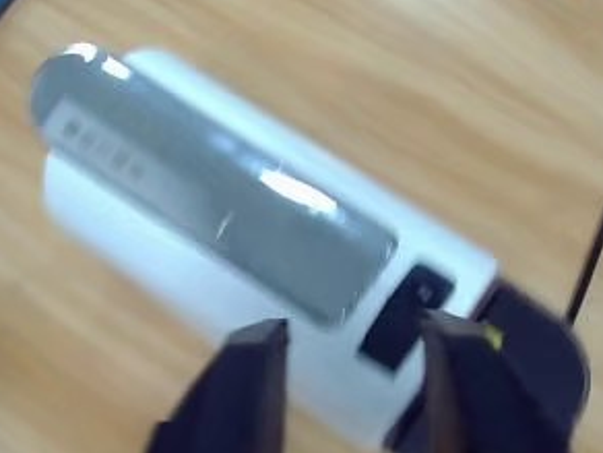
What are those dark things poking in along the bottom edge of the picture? They are the fingers of the gripper that the camera is mounted on.
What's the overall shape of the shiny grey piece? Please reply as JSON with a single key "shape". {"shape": "elongated with one rounded end"}
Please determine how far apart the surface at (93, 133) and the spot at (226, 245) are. around 7.5 centimeters
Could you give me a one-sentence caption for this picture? A blurry close-up of a pale object with a glossy grey part, lying on a wood-grain surface near dark gripper fingers.
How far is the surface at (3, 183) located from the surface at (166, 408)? around 22.7 centimeters
